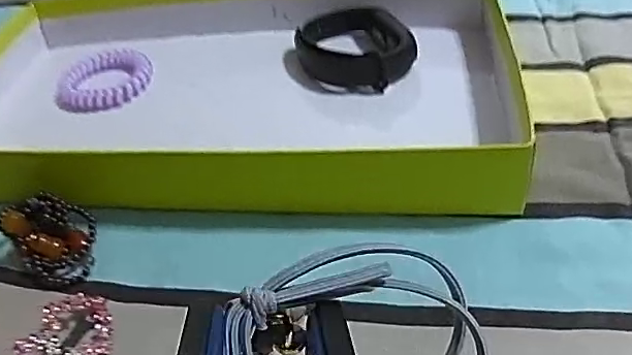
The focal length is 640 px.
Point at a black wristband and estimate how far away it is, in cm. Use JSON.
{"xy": [380, 67], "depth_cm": 29.0}
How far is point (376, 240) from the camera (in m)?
0.230
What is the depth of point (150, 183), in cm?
24.7
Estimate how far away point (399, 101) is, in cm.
28.9
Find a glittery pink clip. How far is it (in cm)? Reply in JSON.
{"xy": [76, 327], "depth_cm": 21.8}
